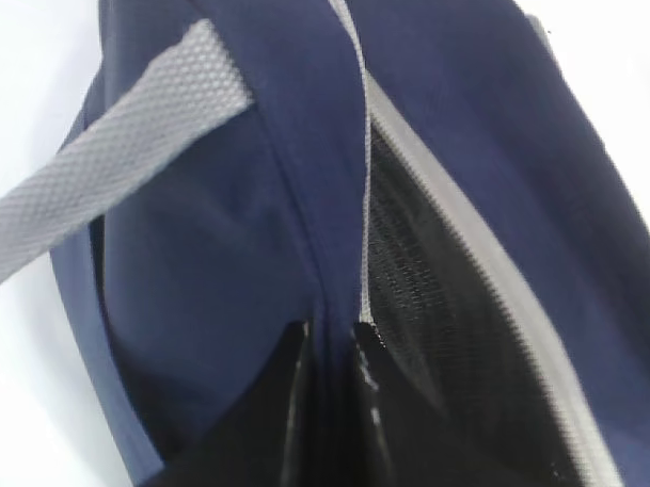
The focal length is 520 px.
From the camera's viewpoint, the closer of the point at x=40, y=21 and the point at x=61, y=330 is the point at x=61, y=330.
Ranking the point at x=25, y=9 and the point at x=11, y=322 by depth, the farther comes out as the point at x=25, y=9.
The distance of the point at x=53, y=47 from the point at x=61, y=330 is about 6 inches.
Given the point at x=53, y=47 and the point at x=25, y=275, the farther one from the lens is the point at x=53, y=47.
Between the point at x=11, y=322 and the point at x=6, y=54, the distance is 6 inches.
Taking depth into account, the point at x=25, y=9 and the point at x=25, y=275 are 6 inches apart.
